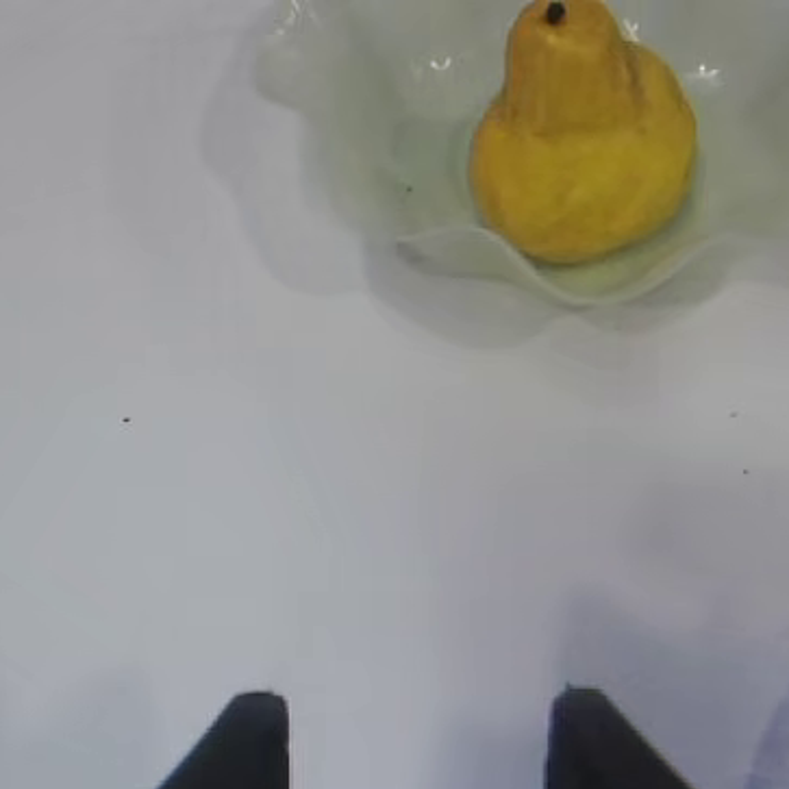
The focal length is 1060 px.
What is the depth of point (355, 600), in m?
0.31
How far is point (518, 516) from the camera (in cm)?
32.5
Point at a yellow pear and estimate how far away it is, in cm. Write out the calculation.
Location: (581, 164)
Endpoints: (492, 103), (690, 171)
Apparent size = √((690 - 492)² + (171 - 103)²) = 209 px
Physical size ≈ 6.6 cm
Distance from the camera = focal length · physical size / apparent size = 1060 · 6.6 / 209 = 33.5 cm
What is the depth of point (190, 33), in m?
0.44
